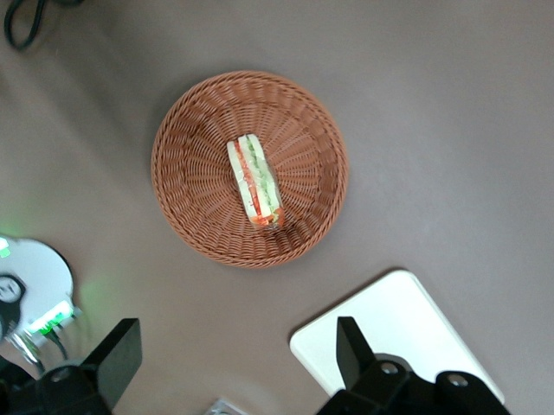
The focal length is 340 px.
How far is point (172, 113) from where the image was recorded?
480 mm

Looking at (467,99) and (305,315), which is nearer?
(467,99)

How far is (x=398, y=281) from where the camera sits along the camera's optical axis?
1.935 ft

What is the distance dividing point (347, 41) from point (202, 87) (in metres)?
0.22

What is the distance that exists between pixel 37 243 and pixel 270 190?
45.7cm

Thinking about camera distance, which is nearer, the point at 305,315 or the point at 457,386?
the point at 457,386

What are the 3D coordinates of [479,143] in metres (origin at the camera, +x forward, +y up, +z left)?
(0.521, 0.106, -0.312)

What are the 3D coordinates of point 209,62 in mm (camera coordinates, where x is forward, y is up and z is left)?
(509, 228, 106)

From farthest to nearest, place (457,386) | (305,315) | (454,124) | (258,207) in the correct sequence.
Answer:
(305,315) > (454,124) > (258,207) > (457,386)

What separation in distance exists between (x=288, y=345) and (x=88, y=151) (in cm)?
49.7

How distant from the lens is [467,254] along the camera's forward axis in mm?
572

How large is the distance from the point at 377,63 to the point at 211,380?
2.141 feet

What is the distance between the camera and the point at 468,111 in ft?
1.67

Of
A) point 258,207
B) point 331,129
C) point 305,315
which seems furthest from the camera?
point 305,315

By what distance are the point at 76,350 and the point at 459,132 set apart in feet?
2.65

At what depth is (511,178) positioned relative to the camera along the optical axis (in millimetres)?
533

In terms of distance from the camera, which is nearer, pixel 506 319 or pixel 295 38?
pixel 295 38

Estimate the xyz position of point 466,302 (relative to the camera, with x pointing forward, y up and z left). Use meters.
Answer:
(0.596, -0.161, -0.334)

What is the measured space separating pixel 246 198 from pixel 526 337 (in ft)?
1.89

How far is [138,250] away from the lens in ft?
1.98

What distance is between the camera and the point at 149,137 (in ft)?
1.79

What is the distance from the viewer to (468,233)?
1.842 feet

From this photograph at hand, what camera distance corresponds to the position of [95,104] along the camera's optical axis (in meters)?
0.54
